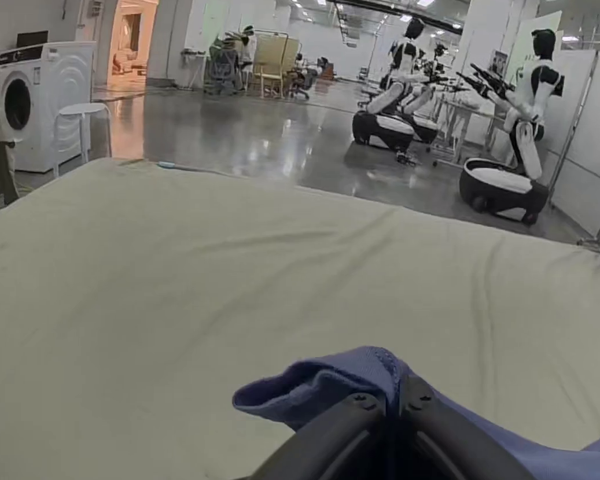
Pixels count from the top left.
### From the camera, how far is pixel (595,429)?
The camera is 0.24 metres from pixel (595,429).

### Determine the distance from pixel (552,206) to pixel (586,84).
It comes to 1.40 metres.

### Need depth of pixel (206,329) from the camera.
Depth: 0.38 metres.

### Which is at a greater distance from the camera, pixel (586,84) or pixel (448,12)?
The more distant is pixel (448,12).

